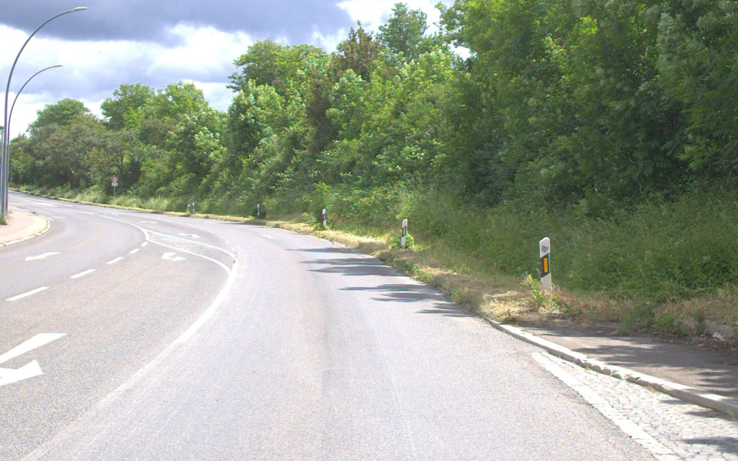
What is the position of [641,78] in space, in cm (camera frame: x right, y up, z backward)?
(468, 260, -2526)

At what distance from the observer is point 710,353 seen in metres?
14.6

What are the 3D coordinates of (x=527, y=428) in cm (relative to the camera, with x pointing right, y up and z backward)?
(107, -133, -995)

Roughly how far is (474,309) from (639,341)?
17.2ft

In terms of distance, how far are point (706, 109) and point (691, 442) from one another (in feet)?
41.9

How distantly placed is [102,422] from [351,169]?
62.5 meters

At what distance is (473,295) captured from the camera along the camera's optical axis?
21.6 m

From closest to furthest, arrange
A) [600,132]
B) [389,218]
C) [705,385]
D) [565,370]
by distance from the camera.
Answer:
[705,385] → [565,370] → [600,132] → [389,218]

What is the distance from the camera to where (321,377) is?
1273 cm

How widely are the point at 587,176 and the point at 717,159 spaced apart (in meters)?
4.39

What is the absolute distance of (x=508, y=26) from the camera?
34341 millimetres

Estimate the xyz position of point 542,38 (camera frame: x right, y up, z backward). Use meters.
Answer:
(3.77, 4.14, -31.98)

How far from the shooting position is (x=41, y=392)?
11448 millimetres

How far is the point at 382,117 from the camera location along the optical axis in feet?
231

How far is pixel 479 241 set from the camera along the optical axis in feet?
115

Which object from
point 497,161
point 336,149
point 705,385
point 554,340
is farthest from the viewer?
point 336,149

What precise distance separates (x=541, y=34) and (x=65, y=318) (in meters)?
16.6

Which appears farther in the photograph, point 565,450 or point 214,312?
point 214,312

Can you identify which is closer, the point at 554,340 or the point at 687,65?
the point at 554,340

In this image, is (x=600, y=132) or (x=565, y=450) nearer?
(x=565, y=450)

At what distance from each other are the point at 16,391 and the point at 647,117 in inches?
631

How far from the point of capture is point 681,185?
82.7 feet

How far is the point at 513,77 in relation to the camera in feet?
108
